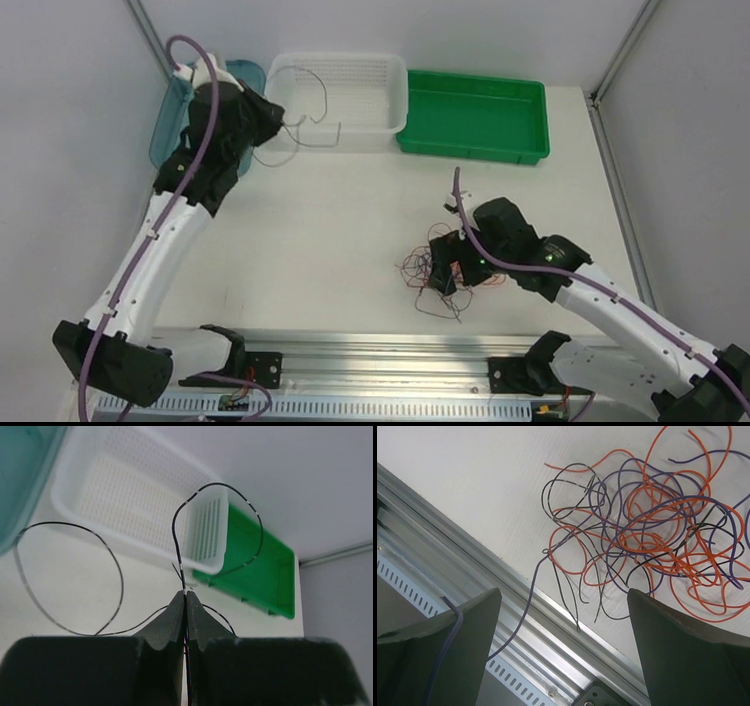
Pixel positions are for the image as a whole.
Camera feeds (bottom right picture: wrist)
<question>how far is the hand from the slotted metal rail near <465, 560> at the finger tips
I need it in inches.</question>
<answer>around 8.9 in</answer>
